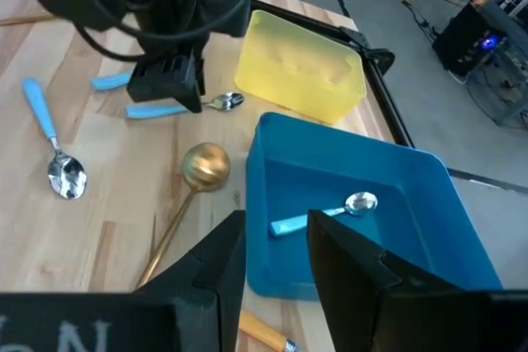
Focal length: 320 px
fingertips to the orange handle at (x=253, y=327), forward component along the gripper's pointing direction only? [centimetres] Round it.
11

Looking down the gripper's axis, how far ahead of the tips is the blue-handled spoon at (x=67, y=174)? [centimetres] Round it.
18

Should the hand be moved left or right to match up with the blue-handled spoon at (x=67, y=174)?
left

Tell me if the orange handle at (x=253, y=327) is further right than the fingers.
no

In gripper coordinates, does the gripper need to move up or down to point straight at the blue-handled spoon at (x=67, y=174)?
down

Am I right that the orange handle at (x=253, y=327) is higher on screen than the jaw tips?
no

